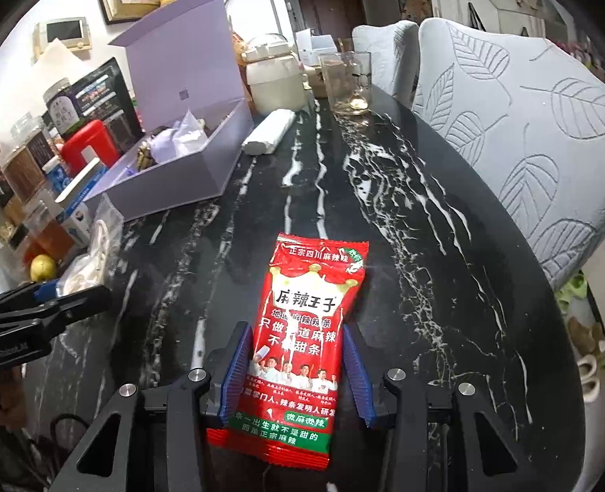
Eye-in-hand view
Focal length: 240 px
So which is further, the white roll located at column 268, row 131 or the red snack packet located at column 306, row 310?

white roll

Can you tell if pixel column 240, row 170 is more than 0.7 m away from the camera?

no

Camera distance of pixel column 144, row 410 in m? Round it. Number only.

0.05

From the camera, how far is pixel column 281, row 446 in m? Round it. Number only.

0.07

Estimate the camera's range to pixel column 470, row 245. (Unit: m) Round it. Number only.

0.16

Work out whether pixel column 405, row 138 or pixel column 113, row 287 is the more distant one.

pixel column 405, row 138

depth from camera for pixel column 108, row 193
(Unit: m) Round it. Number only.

0.24

